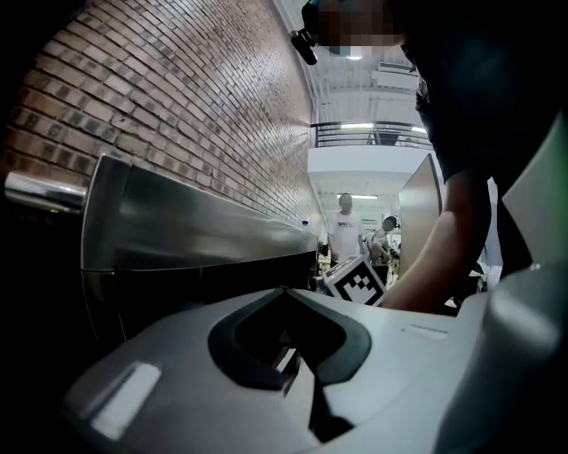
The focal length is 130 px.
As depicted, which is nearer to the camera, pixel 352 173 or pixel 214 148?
pixel 214 148

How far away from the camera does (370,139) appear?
8.060 feet

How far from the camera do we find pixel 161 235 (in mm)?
88

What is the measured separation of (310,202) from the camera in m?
3.176

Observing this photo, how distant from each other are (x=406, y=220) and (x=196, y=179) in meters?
1.989

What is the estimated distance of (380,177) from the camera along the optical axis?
2418 mm

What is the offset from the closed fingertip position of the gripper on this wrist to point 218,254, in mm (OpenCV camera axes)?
(-83, -20, 35)

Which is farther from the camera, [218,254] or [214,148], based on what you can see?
[214,148]

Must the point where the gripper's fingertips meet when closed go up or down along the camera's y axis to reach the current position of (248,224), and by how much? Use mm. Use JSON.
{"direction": "up", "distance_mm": 55}

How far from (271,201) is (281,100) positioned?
1.365 metres

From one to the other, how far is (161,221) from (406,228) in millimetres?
1915

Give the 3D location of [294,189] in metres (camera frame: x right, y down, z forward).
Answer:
(0.156, -0.551, 1.988)

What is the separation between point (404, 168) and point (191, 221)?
3.262 meters

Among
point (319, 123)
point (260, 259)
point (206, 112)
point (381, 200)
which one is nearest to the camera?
point (260, 259)

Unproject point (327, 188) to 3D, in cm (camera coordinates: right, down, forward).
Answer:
(120.5, -102.0, 350.6)

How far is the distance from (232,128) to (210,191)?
0.458 meters

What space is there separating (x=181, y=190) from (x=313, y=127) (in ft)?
12.783

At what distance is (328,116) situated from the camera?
3538mm

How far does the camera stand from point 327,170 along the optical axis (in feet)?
8.449

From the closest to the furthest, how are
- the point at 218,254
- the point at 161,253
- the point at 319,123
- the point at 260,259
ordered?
the point at 161,253 → the point at 218,254 → the point at 260,259 → the point at 319,123

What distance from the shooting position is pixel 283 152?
1.516 meters

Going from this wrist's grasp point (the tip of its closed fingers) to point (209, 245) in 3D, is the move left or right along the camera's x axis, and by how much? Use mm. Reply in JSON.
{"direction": "left", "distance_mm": 88}

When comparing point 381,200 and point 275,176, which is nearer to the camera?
point 275,176

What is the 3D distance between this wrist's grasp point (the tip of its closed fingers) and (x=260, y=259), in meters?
0.126

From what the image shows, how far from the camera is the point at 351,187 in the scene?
322.3 cm

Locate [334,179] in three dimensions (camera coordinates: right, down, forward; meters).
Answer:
(1.163, -1.069, 2.913)

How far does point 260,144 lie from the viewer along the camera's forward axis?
1.038 meters
